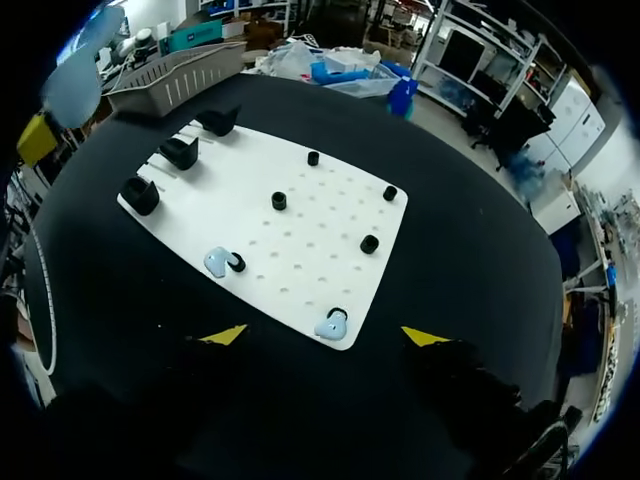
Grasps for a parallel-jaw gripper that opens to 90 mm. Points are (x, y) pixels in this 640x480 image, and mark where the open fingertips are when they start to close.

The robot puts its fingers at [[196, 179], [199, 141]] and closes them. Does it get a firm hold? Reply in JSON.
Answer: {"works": true}

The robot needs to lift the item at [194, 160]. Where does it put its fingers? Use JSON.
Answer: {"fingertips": [[161, 178], [200, 143]]}

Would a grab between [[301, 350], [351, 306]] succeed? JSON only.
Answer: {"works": true}

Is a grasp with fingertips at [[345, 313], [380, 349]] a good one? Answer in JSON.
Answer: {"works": false, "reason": "finger_hits_object"}

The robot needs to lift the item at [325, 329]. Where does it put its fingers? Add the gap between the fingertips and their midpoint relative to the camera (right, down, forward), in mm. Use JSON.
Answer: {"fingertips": [[310, 308], [345, 349]], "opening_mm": 36, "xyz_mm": [2, 51, 130]}

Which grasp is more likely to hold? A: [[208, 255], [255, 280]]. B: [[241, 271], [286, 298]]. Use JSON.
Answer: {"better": "A", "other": "finger_hits_object"}

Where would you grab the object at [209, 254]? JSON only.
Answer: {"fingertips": [[215, 303], [251, 241]]}

